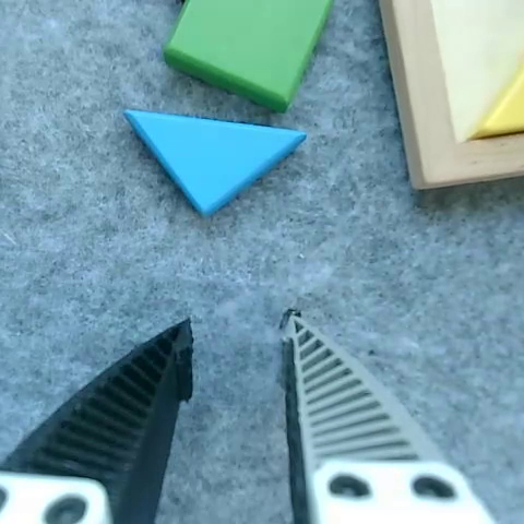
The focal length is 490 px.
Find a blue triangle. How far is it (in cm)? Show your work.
Pixel: (212, 158)
Edge pixels: (203, 214), (215, 120)
Apparent span = sqrt((215 - 203)**2 + (214 - 120)**2) = 95 px
True span ~ 2.4 cm
Distance from the camera = focal length * true span / apparent span = 490 * 2.4 / 95 = 12.4 cm
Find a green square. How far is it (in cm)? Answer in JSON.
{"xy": [248, 48], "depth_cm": 12.1}
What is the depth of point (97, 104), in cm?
13.0
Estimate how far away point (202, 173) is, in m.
0.121
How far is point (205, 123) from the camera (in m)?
0.122
